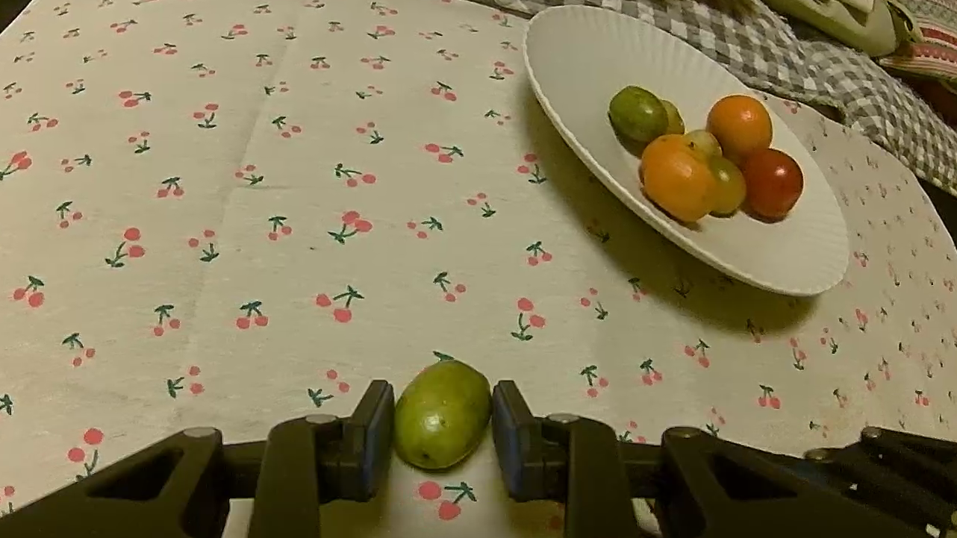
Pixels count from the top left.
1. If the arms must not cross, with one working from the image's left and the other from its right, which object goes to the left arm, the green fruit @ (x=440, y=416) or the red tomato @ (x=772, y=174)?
the green fruit
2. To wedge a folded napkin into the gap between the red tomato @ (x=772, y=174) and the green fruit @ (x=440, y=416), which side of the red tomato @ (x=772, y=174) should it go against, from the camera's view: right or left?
left
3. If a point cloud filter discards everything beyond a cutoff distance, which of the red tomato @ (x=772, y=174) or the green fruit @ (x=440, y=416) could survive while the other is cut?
the green fruit
